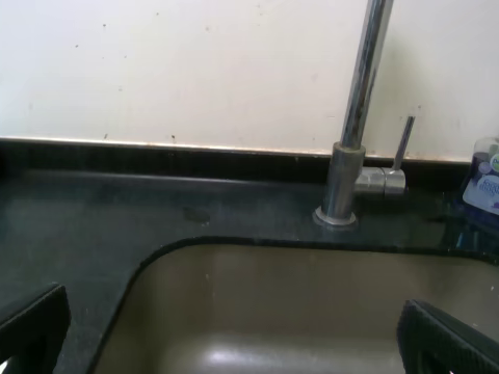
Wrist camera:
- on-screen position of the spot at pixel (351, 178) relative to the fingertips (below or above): Above.
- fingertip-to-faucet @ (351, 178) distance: 30.6 cm.
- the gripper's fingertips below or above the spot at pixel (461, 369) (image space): Above.
